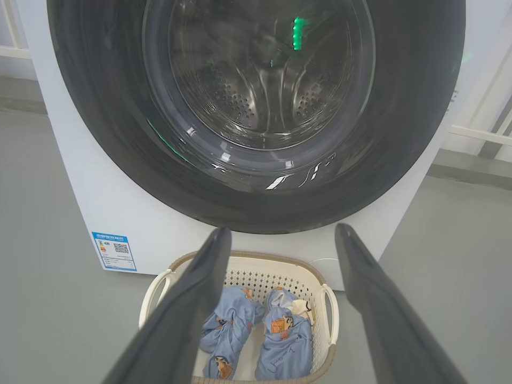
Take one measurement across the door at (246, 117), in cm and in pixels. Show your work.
True size ≈ 45.8 cm
Endpoints: (81, 117), (442, 117)
Size in the image = 442 − 81 = 361 px
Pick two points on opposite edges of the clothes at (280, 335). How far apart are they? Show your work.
True size ≈ 8.2 cm
Endpoints: (264, 333), (311, 340)
Size in the image = √((311 − 264)² + (340 − 333)²) = 48 px
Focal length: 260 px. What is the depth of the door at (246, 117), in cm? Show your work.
Depth = focal length × true size / size in the image = 260 × 45.8 / 361 = 33.0 cm
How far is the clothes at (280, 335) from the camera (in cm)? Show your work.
Depth = focal length × true size / size in the image = 260 × 8.2 / 48 = 44.4 cm
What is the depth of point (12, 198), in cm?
67.8
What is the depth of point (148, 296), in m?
0.396
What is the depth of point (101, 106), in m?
0.329
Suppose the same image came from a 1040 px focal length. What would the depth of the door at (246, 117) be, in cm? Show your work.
Depth = focal length × true size / size in the image = 1040 × 45.8 / 361 = 131.9 cm
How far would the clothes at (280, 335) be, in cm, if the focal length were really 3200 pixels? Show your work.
Depth = focal length × true size / size in the image = 3200 × 8.2 / 48 = 546.7 cm
